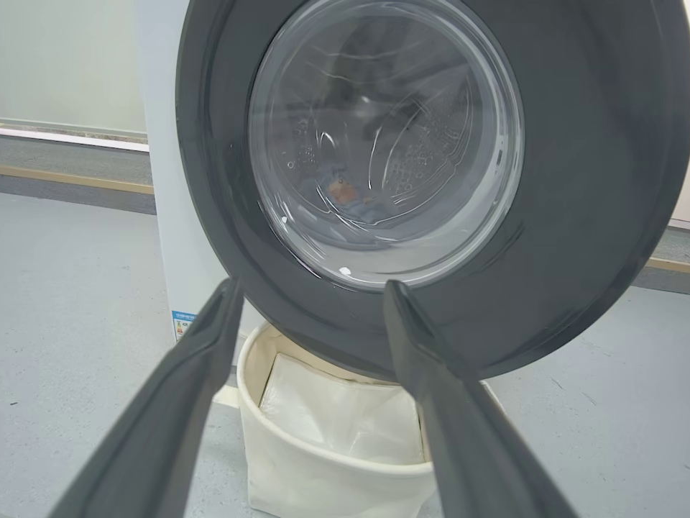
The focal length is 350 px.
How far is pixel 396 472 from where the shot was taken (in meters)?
0.365

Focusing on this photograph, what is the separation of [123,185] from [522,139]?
1.284m

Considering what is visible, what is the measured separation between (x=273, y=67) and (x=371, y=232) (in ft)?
0.859

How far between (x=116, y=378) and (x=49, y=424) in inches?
4.91

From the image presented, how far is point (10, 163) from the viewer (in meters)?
1.214

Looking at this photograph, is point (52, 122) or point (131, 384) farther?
point (52, 122)

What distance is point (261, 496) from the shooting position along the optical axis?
1.551 ft

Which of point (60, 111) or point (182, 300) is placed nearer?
point (182, 300)

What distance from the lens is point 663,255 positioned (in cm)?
125.1

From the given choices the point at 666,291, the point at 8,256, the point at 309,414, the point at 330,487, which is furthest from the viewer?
the point at 666,291

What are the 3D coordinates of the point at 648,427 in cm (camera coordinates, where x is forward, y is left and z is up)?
(73.2, -61.5, -34.2)

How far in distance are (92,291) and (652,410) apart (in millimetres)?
1340

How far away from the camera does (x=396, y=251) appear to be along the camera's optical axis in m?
0.532

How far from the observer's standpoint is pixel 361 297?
1.568 feet

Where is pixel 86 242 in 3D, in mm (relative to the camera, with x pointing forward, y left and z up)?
(1064, 823, 50)

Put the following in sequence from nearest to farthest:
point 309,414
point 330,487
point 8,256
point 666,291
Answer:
1. point 330,487
2. point 309,414
3. point 8,256
4. point 666,291

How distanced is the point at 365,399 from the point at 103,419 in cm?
45.2

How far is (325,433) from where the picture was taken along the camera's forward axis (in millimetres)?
553

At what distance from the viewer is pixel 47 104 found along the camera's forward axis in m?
1.339

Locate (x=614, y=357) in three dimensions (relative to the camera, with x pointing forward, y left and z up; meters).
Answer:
(0.900, -0.664, -0.243)

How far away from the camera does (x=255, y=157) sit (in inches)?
18.38

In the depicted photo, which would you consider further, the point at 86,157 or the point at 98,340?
the point at 86,157

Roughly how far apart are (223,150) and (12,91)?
1.595 m
